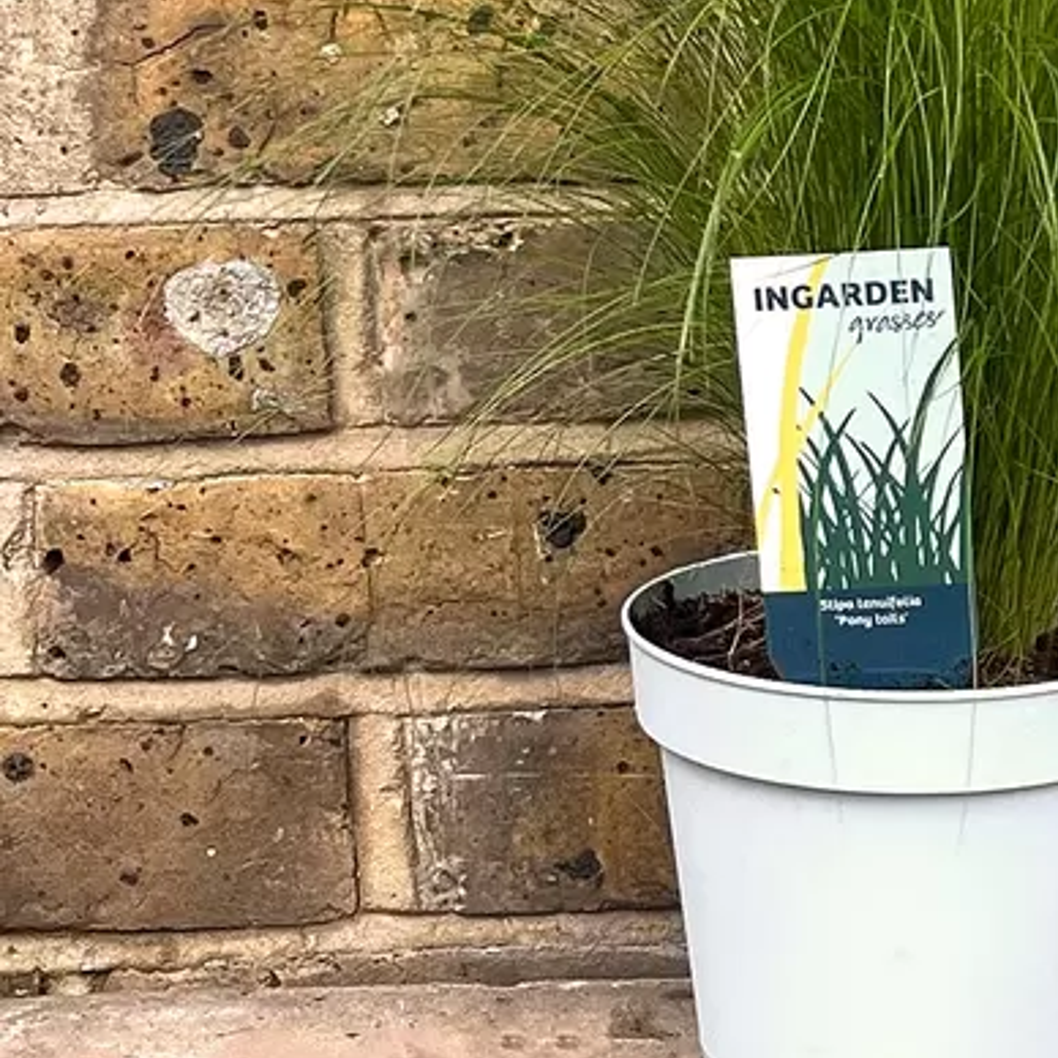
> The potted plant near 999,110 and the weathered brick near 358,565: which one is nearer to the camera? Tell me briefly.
The potted plant is in front.
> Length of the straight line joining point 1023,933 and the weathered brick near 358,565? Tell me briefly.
Roughly 25.0 centimeters in a straight line.
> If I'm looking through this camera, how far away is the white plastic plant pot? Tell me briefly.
Around 93.3 centimeters.
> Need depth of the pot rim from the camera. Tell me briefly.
91.1 centimeters or so.
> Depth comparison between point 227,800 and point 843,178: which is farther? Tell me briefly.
That would be point 227,800.
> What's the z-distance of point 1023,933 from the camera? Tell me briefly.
About 94.6 centimeters.
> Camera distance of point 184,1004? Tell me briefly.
Looks like 106.4 centimeters.
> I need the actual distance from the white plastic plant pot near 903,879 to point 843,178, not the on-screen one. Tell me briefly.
About 19.2 centimeters, straight-line.
